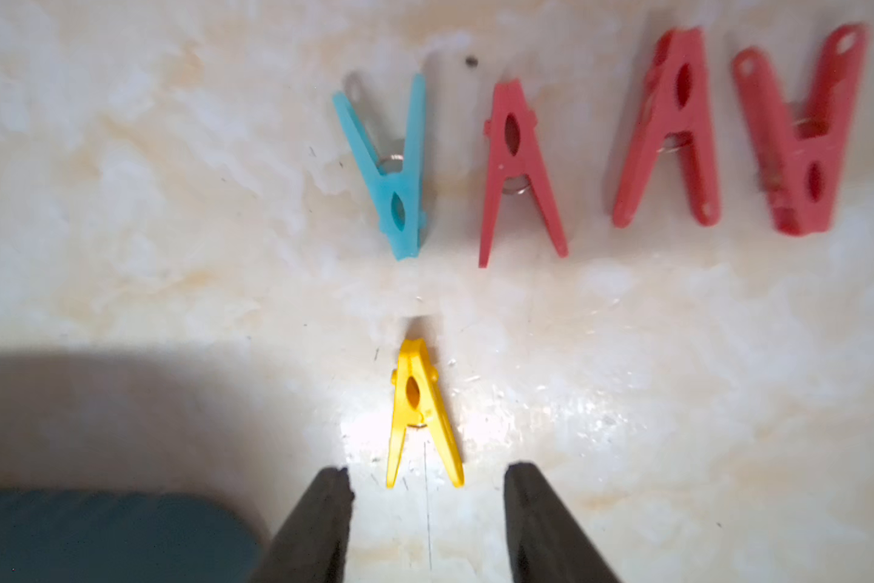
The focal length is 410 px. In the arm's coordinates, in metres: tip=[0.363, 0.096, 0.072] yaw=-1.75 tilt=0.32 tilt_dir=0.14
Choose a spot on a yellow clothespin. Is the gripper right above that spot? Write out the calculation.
Yellow clothespin: pixel (419, 406)
Going straight down, the gripper lands at: (437, 391)
Gap right in the image ≈ -0.006 m
Gap up in the image ≈ -0.006 m
Image right, in the arm's axes = (cos(yaw), sin(yaw)) = (cos(-1.75), sin(-1.75)) = (-0.178, -0.984)
Image up, in the arm's axes = (-sin(yaw), cos(yaw)) = (0.984, -0.178)
Move = gap right * image right + gap up * image up = -0.006 * (-0.178, -0.984) + (-0.006) * (0.984, -0.178) = (-0.005, 0.007) m
Target = tip + move = (0.363, 0.096) + (-0.005, 0.007) = (0.358, 0.103) m
Distance to move = sqrt((-0.005)^2 + 0.007^2) = 0.009 m
Lined up (within 0.02 m)? 0.009 < 0.02, so yes
